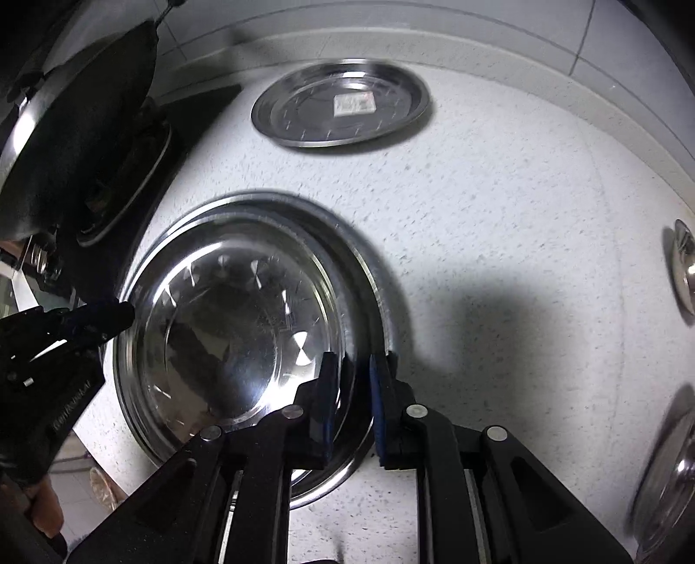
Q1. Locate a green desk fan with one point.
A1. There isn't a green desk fan in this view.

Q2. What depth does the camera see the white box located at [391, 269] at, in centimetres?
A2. No white box in view, so I can't say.

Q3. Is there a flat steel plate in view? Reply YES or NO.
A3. YES.

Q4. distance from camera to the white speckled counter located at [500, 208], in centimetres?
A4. Looking through the camera, the white speckled counter located at [500, 208] is about 16.2 cm away.

